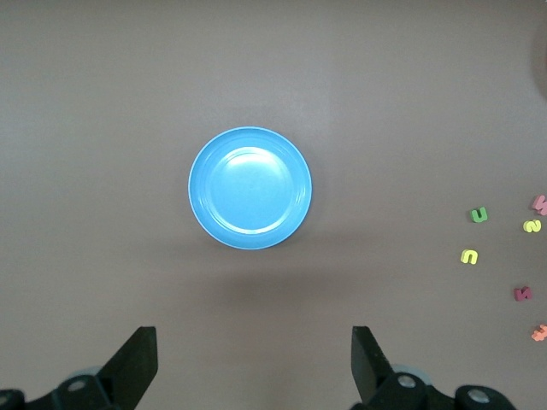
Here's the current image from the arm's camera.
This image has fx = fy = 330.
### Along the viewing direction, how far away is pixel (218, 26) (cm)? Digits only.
52.1

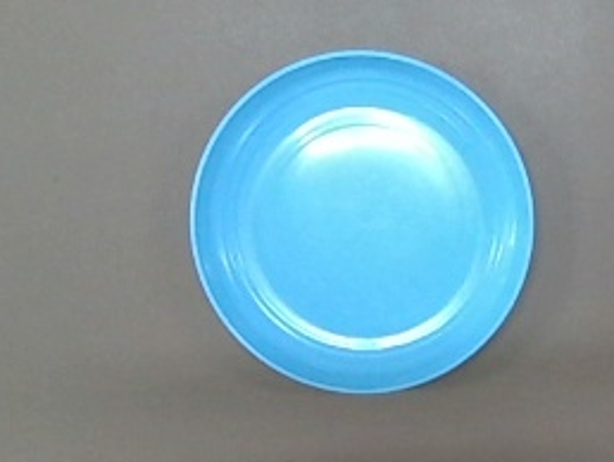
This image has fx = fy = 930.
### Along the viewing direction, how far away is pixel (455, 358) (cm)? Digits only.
53.2

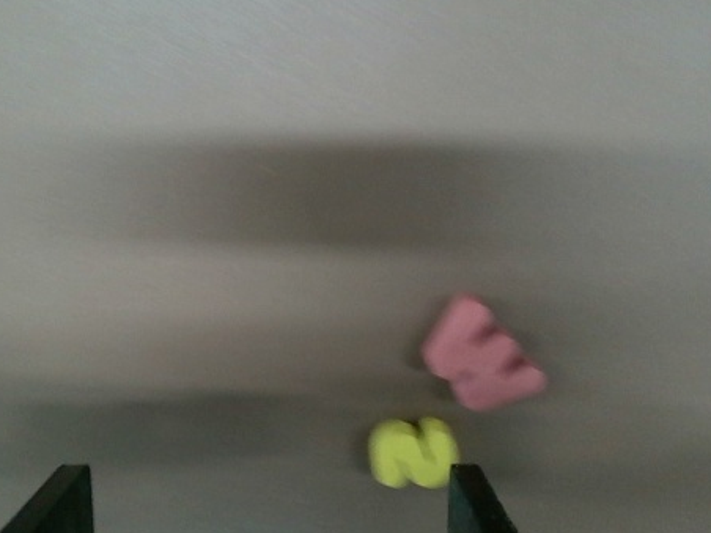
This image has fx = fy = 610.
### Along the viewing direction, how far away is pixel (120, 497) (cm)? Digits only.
19.7

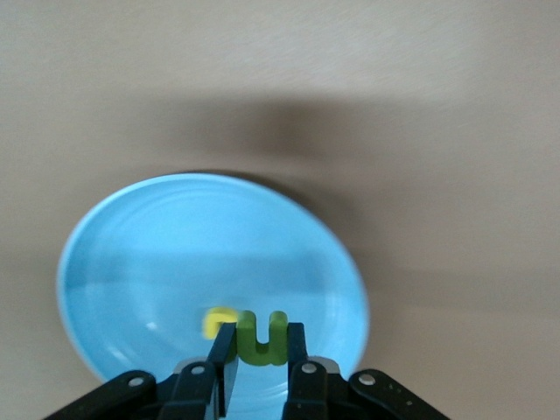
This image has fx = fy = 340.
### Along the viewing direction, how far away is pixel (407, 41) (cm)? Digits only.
17.3

